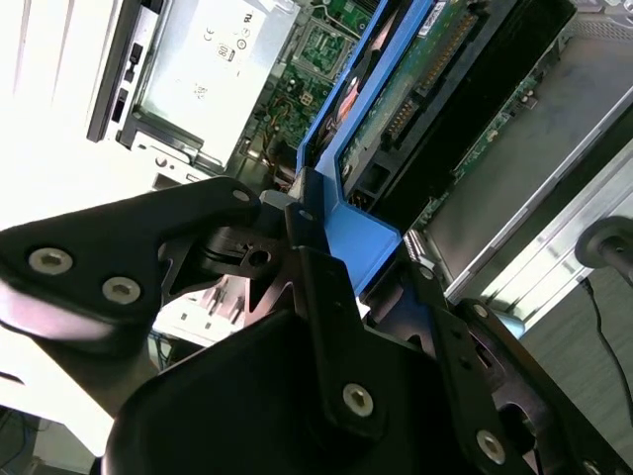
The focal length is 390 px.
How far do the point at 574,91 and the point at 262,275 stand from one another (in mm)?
386

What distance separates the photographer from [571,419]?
0.300ft

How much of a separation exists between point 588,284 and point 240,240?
63.3 centimetres

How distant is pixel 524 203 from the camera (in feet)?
1.078

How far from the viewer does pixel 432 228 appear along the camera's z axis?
0.485 meters

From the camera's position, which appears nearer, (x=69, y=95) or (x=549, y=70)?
(x=549, y=70)

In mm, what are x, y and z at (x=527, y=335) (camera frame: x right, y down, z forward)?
(959, 456, 1755)

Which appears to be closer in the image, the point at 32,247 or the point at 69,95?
the point at 32,247

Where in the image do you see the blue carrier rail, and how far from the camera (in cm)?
[361,233], 12.8 cm

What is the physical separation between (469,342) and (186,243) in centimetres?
7.3

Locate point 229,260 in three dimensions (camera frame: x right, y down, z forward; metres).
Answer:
(-0.024, 0.007, 0.110)

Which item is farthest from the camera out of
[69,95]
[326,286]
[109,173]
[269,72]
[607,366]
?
[607,366]

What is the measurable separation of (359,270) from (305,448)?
7.7 centimetres

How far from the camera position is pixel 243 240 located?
0.108 m

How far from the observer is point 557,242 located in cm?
54.0

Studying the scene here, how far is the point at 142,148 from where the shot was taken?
0.973ft

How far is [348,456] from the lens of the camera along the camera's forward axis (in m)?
0.063

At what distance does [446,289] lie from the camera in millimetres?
372
